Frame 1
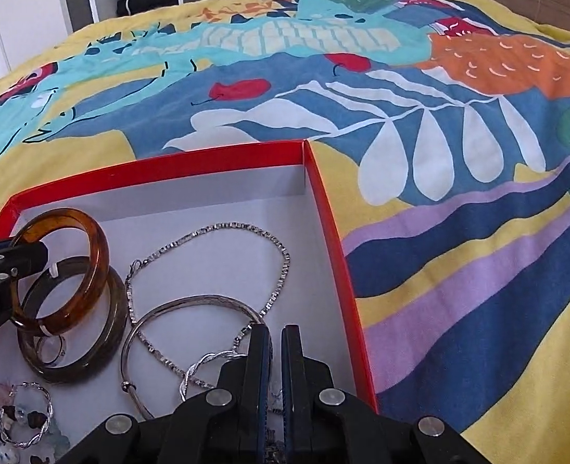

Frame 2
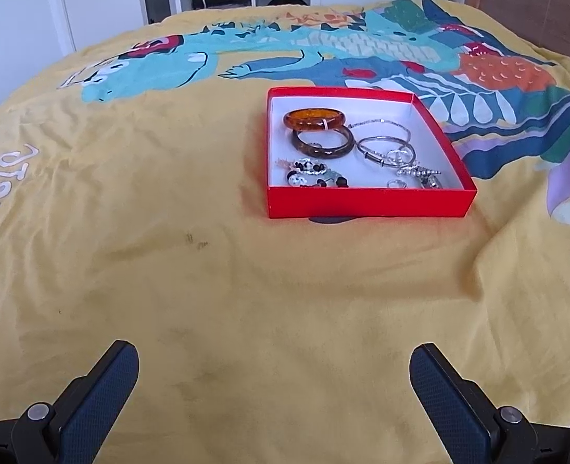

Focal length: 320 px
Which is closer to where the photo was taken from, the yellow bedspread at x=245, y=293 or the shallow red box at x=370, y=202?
the yellow bedspread
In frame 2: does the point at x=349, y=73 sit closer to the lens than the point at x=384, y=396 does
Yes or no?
no
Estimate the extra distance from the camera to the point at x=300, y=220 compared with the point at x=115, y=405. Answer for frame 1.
around 6.1 cm
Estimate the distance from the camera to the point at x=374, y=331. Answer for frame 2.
around 20.0 cm
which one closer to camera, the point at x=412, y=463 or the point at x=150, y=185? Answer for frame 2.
the point at x=412, y=463
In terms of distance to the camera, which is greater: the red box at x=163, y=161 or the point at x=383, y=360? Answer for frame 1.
the red box at x=163, y=161
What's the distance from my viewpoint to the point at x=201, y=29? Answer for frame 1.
around 51.0 cm
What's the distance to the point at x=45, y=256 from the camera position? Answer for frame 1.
around 15.3 cm
